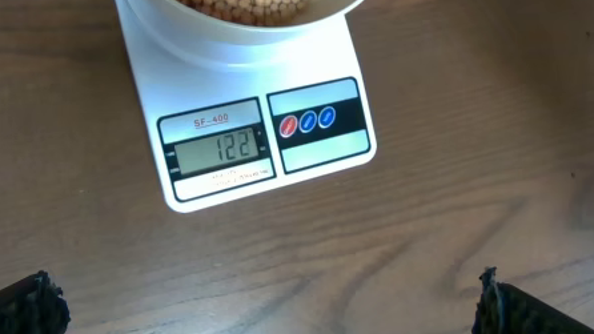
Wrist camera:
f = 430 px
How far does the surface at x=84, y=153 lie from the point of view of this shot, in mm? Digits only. 266
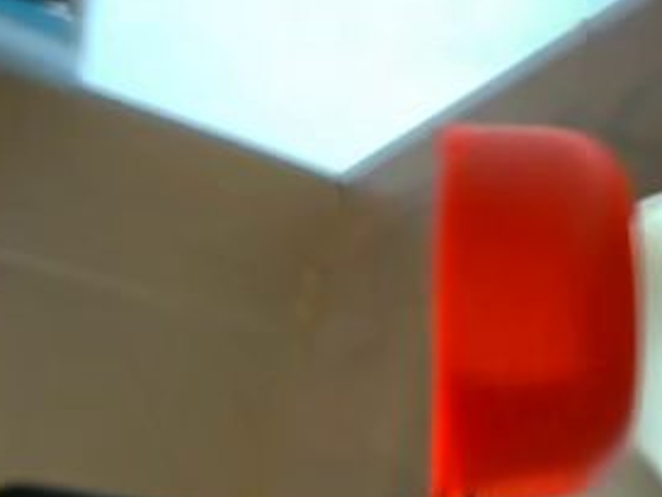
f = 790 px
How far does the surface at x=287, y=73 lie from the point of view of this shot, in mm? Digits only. 825
